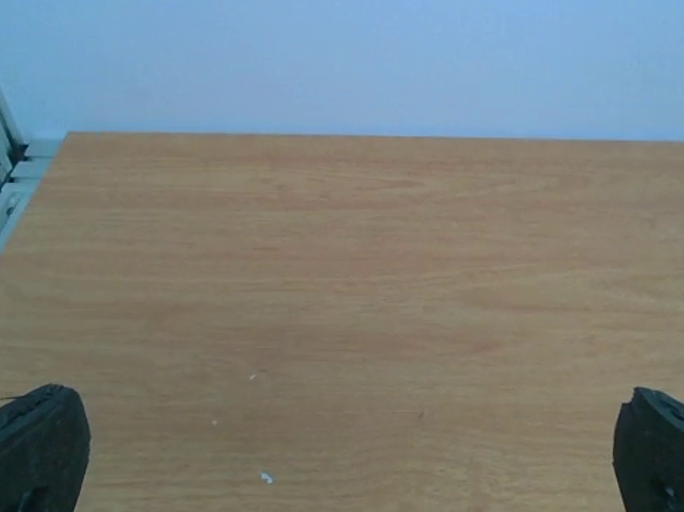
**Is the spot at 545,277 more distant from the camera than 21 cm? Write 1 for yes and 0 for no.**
1

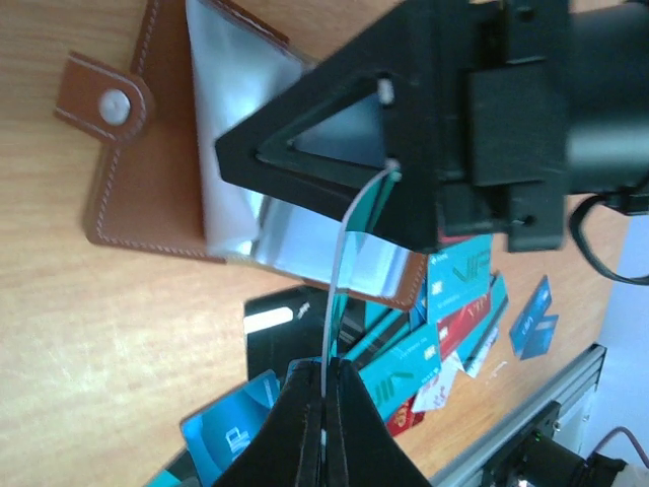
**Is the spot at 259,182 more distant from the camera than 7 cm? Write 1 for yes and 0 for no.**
1

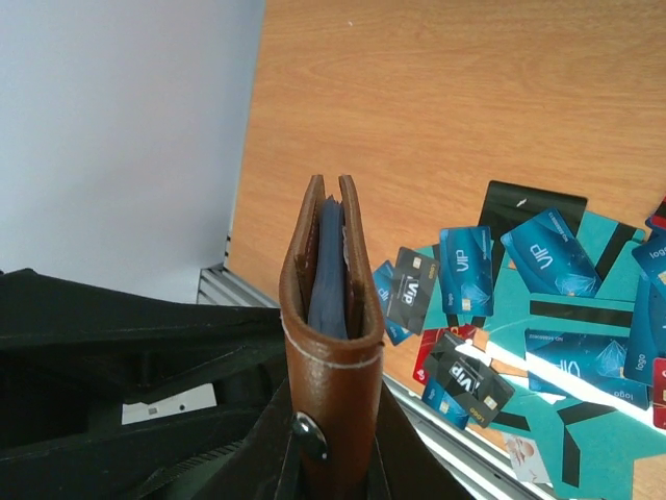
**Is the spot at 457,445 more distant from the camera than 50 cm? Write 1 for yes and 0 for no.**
0

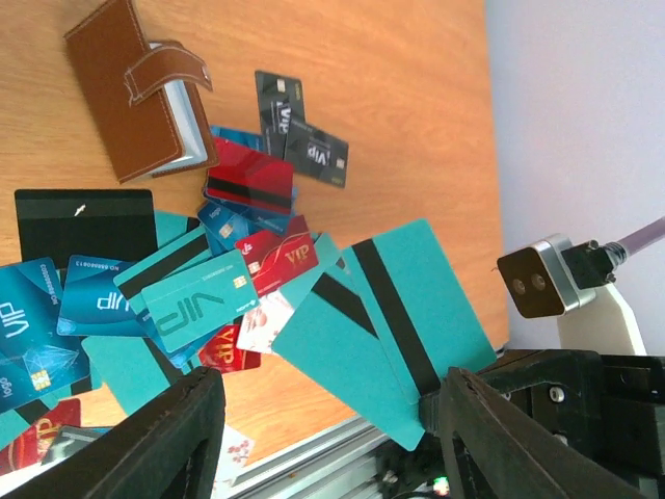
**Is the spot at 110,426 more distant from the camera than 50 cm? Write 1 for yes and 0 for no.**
0

